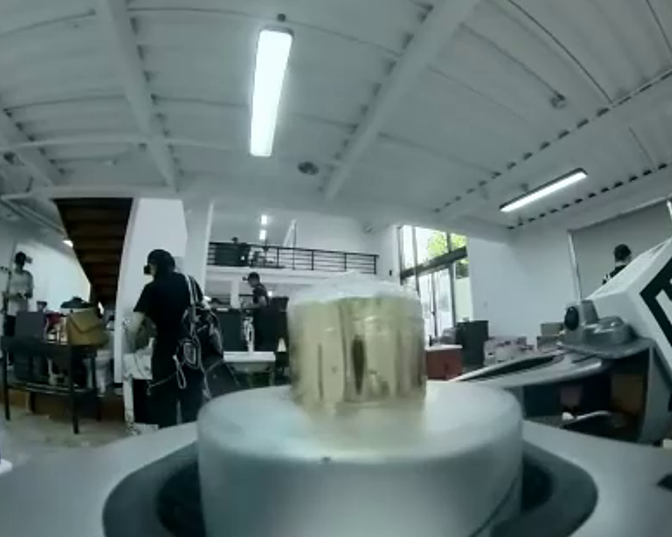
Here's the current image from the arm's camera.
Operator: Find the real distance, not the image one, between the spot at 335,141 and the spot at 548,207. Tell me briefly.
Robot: Close to 4.15 m.
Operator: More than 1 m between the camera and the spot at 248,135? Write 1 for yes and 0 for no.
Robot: 1
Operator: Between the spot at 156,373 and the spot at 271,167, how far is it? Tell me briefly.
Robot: Just about 2.62 m.
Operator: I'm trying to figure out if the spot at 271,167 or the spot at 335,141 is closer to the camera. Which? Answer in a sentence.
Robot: That's the spot at 335,141.
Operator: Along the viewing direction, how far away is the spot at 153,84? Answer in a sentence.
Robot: The camera is 1.79 m from the spot at 153,84.
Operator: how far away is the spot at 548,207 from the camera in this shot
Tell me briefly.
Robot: Close to 3.98 m.
